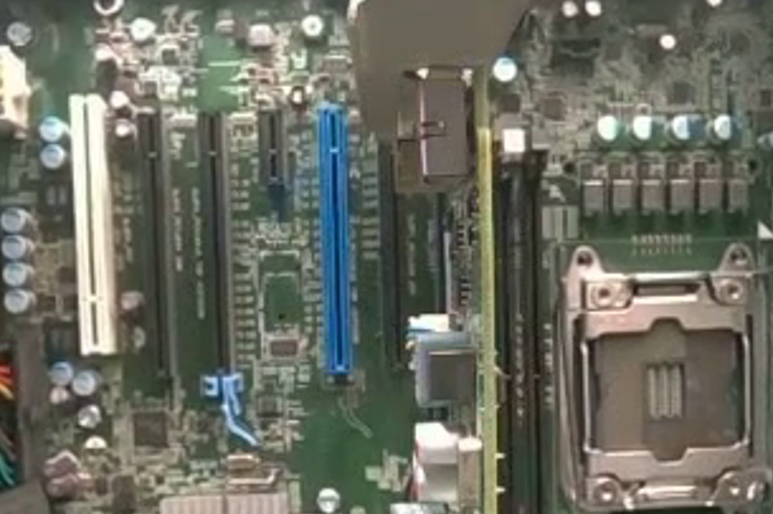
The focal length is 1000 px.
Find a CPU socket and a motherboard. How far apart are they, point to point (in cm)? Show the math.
CPU socket: at (662, 350), depth ≈ 35.5 cm
Motherboard: at (257, 312), depth ≈ 34.9 cm
Difference across the image ≈ 14.4 cm
Depth difference = 35.5 - 34.9 = 0.6 cm
Distance = sqrt(difference across the image^2 + depth difference^2) = sqrt(14.4^2 + 0.6^2) = 14.4 cm
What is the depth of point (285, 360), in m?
0.35
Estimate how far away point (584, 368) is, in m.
0.35
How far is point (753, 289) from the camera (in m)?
0.35
